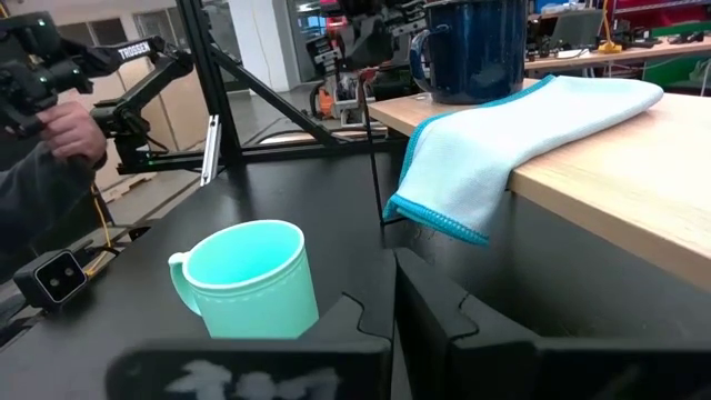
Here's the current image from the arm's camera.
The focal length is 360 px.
The gap between the jaw tips and the handle at (418, 42) is about 10 in.
The gap between the jaw tips and the navy mug at (474, 37) is about 11 in.
The gap between the jaw tips and the turquoise cup at (268, 303) is about 6 in.
